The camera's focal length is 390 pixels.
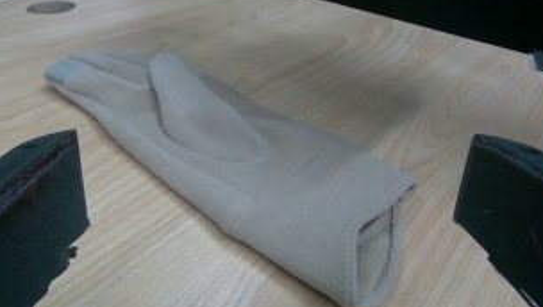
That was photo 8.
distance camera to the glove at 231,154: 20.8 centimetres
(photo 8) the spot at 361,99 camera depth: 27.6 centimetres
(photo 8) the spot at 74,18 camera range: 36.5 centimetres
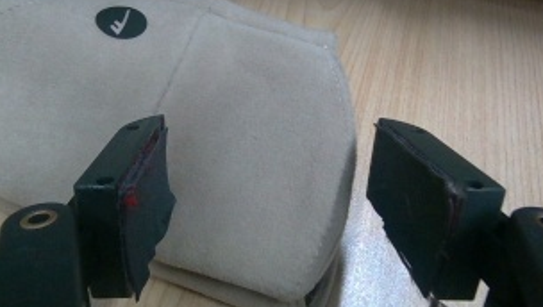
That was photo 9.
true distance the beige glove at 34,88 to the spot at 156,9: 6.0 centimetres
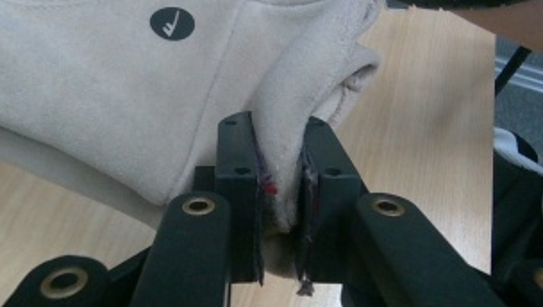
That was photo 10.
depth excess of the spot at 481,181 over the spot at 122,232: 4.2 centimetres
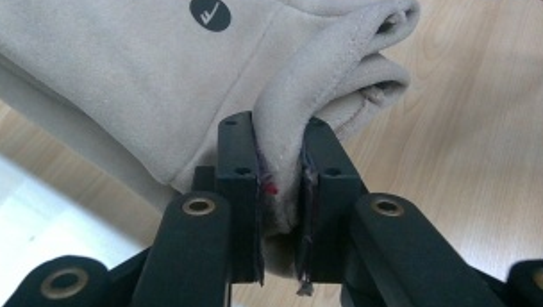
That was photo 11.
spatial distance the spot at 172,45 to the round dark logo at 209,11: 3.0 centimetres
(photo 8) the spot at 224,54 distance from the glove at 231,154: 14.0 centimetres
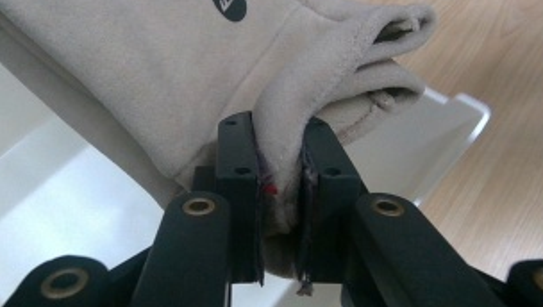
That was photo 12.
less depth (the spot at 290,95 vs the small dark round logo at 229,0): The spot at 290,95
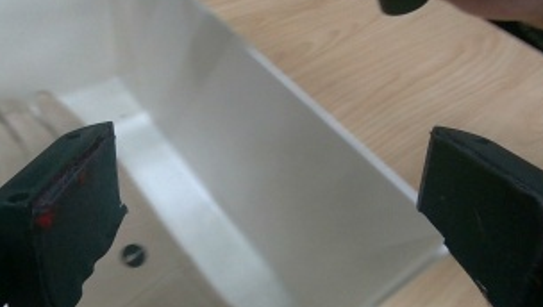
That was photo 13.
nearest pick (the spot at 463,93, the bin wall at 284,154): The bin wall at 284,154
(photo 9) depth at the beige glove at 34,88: 11.3 centimetres
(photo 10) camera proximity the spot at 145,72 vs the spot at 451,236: The spot at 145,72
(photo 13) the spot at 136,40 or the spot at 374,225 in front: The spot at 374,225
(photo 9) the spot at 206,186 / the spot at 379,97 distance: 8.3 centimetres
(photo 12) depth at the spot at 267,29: 16.2 centimetres
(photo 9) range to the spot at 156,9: 15.0 centimetres
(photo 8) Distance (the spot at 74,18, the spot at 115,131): 22.0 centimetres
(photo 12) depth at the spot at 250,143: 9.2 centimetres
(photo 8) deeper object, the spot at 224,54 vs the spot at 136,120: The spot at 224,54
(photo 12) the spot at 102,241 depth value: 27.0 centimetres
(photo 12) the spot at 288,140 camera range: 9.4 centimetres
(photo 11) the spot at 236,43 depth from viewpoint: 15.6 centimetres
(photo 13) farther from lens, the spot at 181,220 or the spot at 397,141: The spot at 397,141
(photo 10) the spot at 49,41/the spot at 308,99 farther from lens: The spot at 49,41
